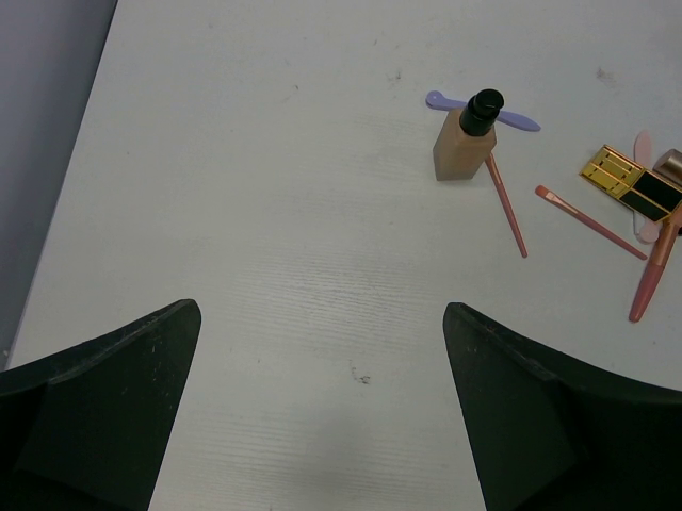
Q: What distance is there between the lilac stick at pixel (509, 118) and the dark cap at pixel (483, 112)? I need it in cm.
A: 12.2
Q: Give me the range from the camera to the dark cap at pixel (483, 112). I need it in cm.
A: 27.0
Q: Looking at this photo, what's the depth of the spot at (431, 175)? I need it in cm.
A: 36.0
Q: Tell me if the spot at (319, 331) is farther away than the spot at (662, 53). True or false?
A: False
Q: For this image, is the lilac stick at pixel (509, 118) less than 50 cm away from the camera? True or false?
A: True
Q: How far does the spot at (237, 61) lie from the point of view of this shot? I need it in cm.
A: 39.0
